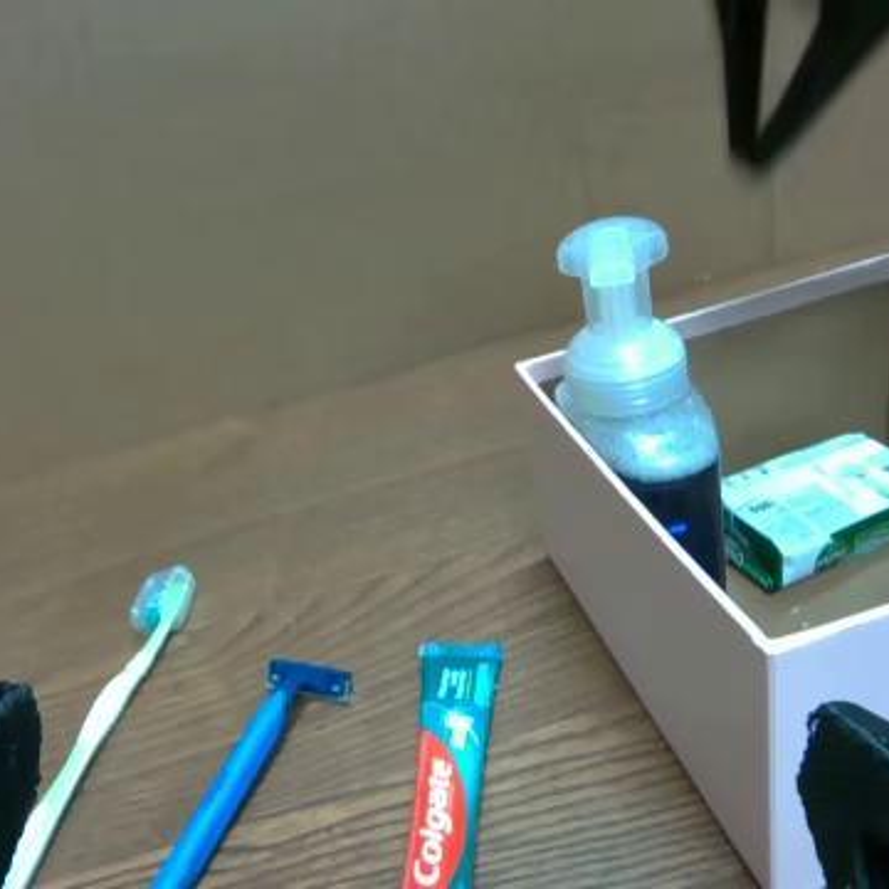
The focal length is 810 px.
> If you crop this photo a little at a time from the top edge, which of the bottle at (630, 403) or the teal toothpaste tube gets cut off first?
the bottle
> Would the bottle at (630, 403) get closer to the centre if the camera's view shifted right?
yes
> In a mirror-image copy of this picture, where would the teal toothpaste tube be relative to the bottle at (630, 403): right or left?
right
